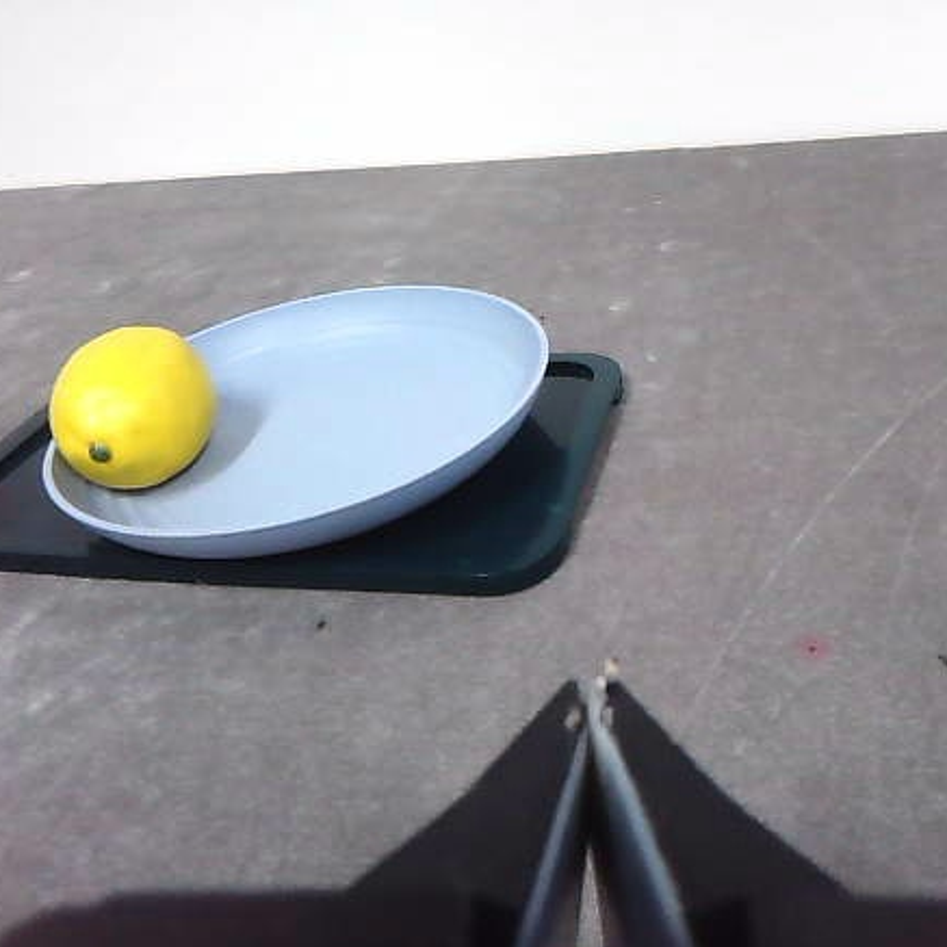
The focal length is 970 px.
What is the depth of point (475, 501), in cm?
36.5
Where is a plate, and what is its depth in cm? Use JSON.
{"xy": [365, 399], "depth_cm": 42.7}
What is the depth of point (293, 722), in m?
0.291
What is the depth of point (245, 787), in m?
0.273
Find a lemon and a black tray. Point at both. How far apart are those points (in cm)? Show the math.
Lemon: pixel (133, 401), depth: about 36.1 cm
Black tray: pixel (499, 532), depth: about 34.7 cm
Gap in the image plane: about 14.4 cm
Depth gap = 36.1 - 34.7 = 1.4 cm
Total distance = sqrt(gap in the image plane^2 + depth gap^2) = sqrt(14.4^2 + 1.4^2) = 14.5 cm
